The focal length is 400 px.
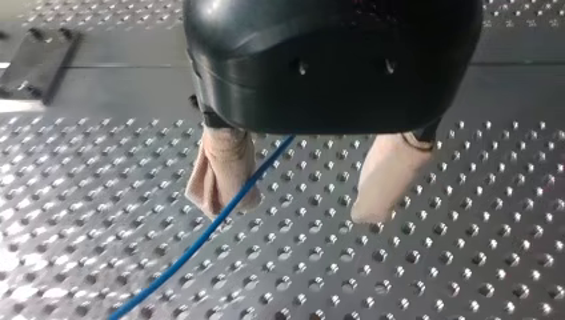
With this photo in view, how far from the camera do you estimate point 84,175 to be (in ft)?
0.999

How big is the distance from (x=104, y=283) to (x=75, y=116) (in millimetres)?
157

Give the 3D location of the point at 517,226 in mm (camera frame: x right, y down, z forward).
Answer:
(149, 34, 262)

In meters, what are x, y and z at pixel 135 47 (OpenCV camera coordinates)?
(-0.144, -0.119, 0.386)

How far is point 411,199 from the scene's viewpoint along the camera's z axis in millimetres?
278

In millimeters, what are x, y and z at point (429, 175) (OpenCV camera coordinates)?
(101, 2, 288)

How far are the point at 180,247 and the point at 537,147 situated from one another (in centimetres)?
26.4

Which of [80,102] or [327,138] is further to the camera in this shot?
[80,102]

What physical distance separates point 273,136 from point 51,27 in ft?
0.896

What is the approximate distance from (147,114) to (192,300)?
0.167m

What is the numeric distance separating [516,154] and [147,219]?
0.877 ft

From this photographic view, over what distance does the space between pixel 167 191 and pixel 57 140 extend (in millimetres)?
109

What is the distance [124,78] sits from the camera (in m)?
0.363

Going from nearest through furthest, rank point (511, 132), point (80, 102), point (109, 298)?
1. point (109, 298)
2. point (511, 132)
3. point (80, 102)

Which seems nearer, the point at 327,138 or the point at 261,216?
the point at 261,216

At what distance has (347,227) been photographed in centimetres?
26.8

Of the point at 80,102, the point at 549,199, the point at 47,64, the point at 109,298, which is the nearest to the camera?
the point at 109,298

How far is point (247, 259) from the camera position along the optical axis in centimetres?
25.9

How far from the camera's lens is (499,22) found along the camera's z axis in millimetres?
381

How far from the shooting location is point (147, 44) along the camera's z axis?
0.387 metres

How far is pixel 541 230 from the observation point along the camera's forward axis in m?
0.260

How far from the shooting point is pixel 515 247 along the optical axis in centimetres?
25.4
